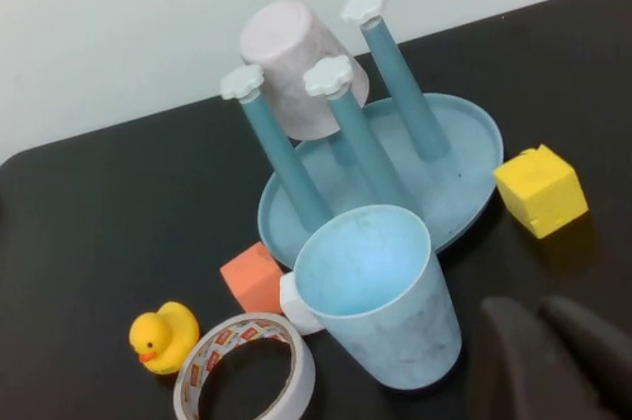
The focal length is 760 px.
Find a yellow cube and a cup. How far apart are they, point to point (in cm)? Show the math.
Yellow cube: at (537, 184), depth ≈ 44.0 cm
Cup: at (369, 277), depth ≈ 42.7 cm
Offset across the image ≈ 11.1 cm
Depth offset = 44.0 − 42.7 = 1.3 cm
Distance = √(offset across the image² + depth offset²) = √(11.1² + 1.3²) = 11.2 cm
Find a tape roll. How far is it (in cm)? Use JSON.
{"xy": [256, 325], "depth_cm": 48.2}
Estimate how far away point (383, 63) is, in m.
0.48
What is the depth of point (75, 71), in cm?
83.5
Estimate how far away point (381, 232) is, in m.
0.42
